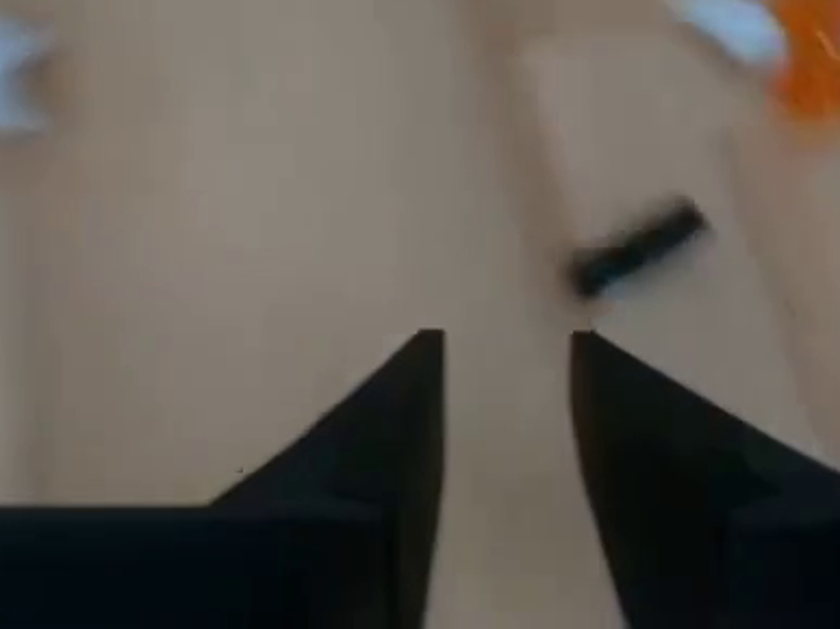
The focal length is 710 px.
Along the line the hand is pointing, how far ahead of the fingertips does the dark bar lie?
approximately 0.077 m

Tell me the sideways distance I'd have to cover to line up with the dark bar.
right: 0.036 m

